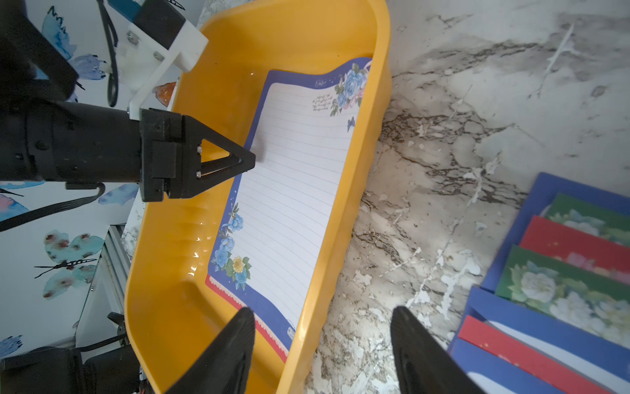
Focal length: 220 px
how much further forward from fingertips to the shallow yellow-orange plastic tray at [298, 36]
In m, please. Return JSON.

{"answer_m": 0.184}

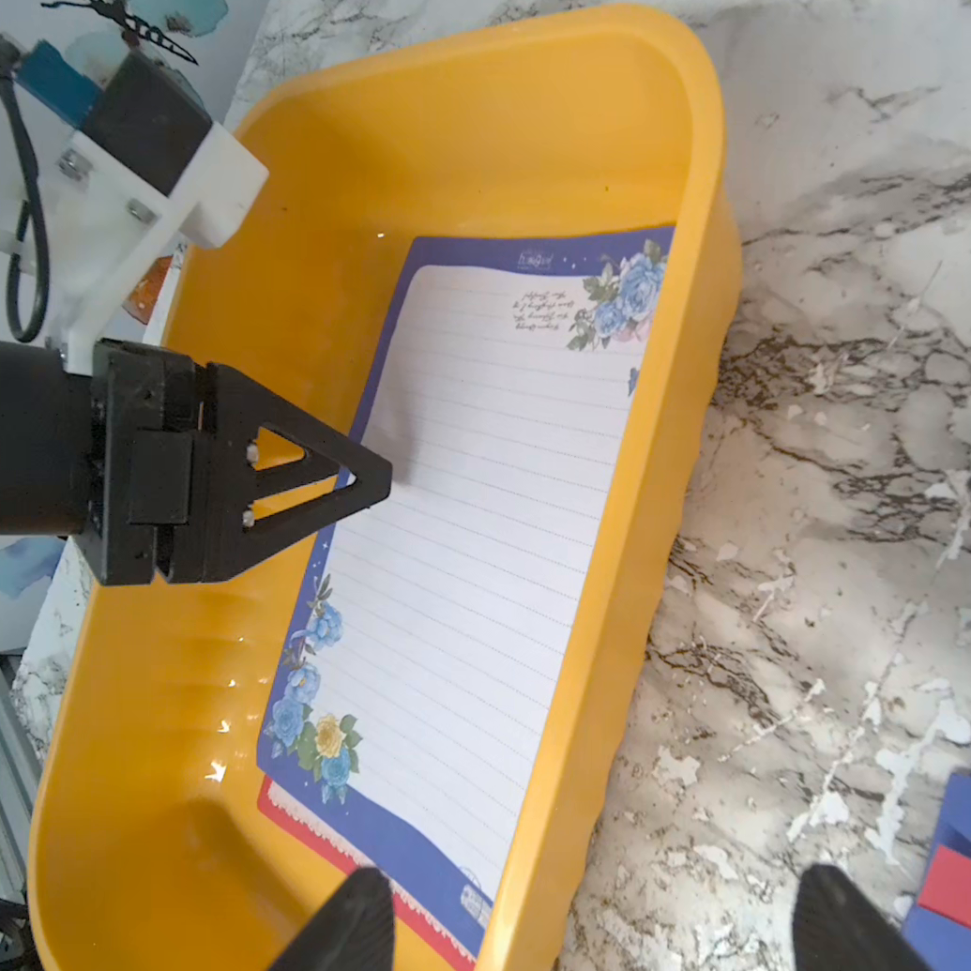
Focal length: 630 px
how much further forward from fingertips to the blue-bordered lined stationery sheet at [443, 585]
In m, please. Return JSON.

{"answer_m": 0.161}

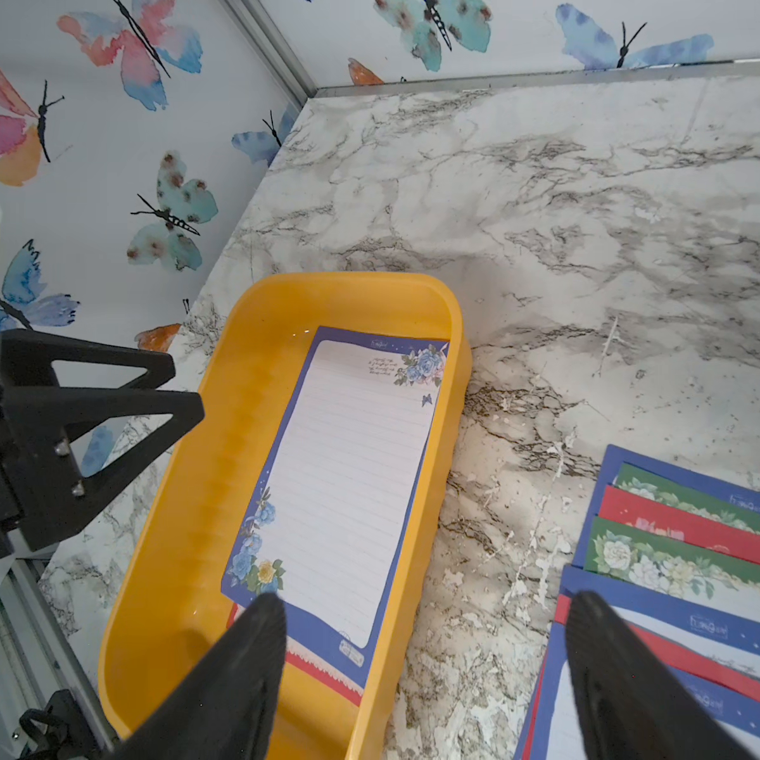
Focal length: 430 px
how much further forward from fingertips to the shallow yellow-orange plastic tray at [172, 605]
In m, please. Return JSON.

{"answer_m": 0.185}

